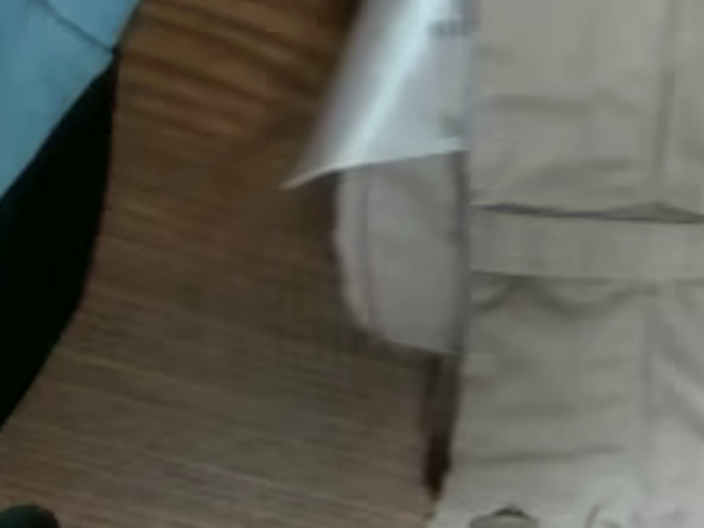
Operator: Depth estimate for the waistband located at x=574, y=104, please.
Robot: roughly 9.7 inches
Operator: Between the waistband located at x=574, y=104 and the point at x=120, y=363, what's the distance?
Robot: roughly 5.2 inches
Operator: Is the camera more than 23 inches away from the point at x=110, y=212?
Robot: no
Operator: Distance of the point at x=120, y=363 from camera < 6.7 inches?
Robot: no
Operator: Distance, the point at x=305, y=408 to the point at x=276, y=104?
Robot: roughly 3.1 inches
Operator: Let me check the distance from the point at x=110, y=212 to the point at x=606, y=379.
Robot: roughly 5.1 inches
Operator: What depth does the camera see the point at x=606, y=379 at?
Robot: roughly 10.3 inches
